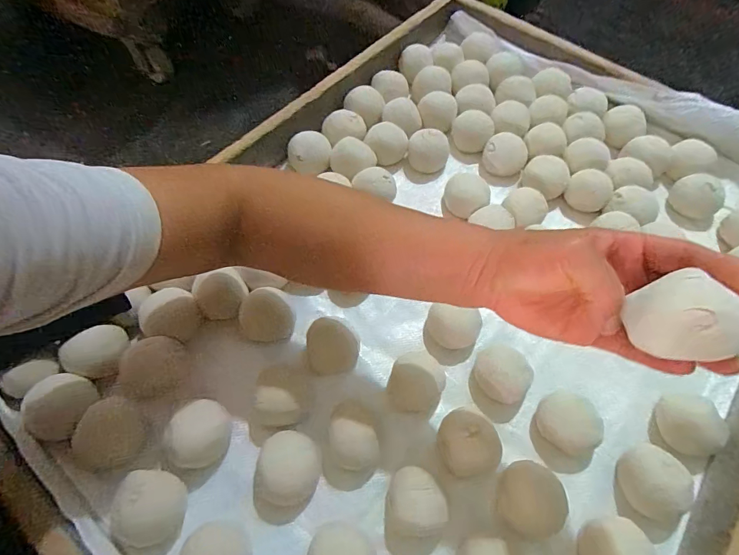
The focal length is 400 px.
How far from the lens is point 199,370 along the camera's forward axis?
0.397 metres

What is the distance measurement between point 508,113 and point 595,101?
0.390 feet

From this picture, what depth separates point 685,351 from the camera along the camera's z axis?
0.212 metres

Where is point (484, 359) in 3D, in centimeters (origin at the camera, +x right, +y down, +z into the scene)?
(11.0, 7.8, 38.4)

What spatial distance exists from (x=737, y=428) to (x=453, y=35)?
24.83 inches

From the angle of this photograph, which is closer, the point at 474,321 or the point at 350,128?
the point at 474,321

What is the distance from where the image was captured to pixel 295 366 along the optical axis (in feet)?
1.326

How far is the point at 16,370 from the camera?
36.1 cm

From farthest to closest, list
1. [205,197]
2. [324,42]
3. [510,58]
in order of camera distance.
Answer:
[324,42] > [510,58] > [205,197]

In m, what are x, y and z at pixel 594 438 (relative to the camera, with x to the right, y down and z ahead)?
(0.200, 0.143, 0.357)

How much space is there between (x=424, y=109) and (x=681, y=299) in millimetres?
441

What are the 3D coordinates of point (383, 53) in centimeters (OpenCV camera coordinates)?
(2.0, -32.0, 57.3)

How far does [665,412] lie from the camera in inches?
14.65

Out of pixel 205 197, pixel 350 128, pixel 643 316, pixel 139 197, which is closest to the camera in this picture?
pixel 643 316

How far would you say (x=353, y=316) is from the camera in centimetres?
44.4

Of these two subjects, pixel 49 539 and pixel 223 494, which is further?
pixel 223 494

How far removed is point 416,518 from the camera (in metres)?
0.322

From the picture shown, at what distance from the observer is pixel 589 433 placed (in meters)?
0.358

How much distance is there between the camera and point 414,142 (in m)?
0.525

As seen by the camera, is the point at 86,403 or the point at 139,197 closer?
the point at 139,197

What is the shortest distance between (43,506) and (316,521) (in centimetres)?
20.8

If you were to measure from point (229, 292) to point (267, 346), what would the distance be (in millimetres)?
67

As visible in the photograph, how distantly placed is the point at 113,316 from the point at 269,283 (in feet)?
0.492
